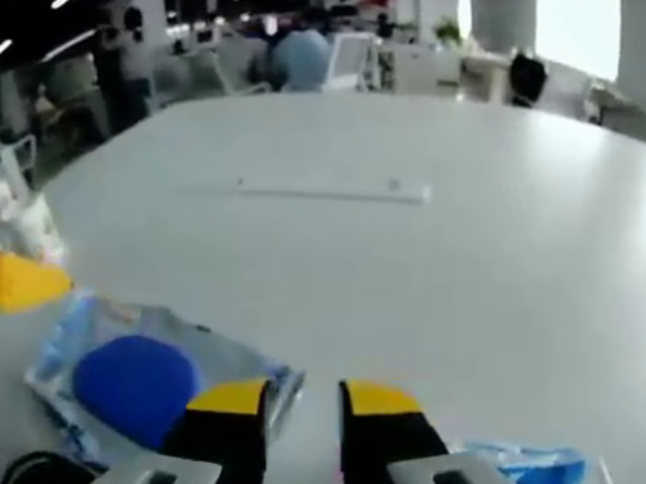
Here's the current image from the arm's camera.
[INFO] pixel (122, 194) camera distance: 0.42 meters
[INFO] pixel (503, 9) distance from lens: 3.31 meters
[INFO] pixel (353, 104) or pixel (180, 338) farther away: pixel (353, 104)
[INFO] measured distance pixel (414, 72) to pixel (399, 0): 2.65 meters
